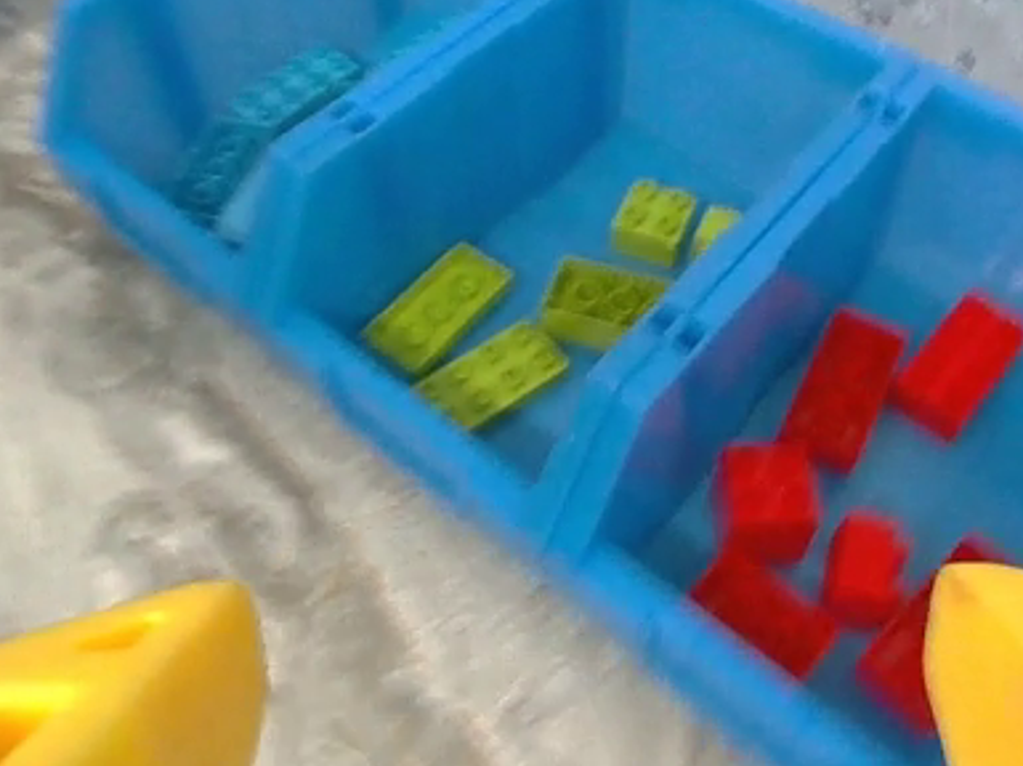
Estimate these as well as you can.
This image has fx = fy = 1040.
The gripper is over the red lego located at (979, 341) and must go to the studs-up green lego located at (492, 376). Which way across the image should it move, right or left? Left.
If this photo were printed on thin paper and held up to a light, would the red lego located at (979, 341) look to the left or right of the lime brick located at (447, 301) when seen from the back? Left.
